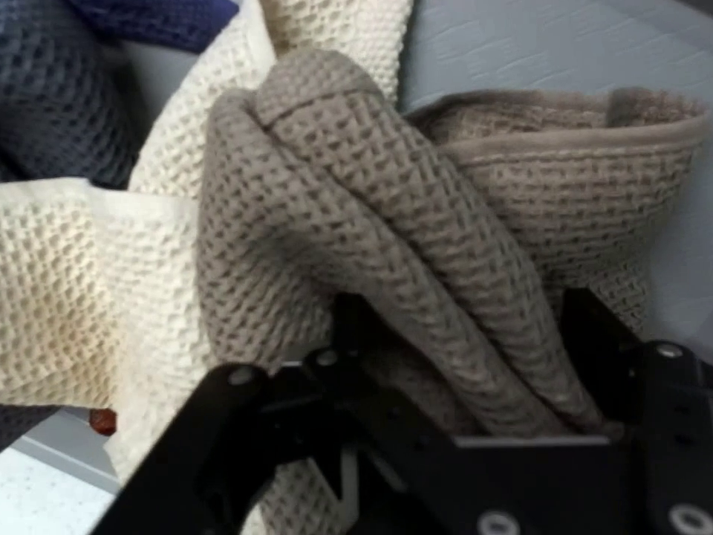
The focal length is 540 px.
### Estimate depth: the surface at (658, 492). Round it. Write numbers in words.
Seven centimetres.

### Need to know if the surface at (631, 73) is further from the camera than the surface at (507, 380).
Yes.

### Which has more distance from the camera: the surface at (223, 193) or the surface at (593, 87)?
The surface at (593, 87).

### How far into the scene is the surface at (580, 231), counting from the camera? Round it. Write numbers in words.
Fourteen centimetres.

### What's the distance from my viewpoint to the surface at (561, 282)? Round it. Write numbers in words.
Fifteen centimetres.

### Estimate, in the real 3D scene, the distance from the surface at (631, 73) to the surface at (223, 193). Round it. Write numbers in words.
Thirteen centimetres.

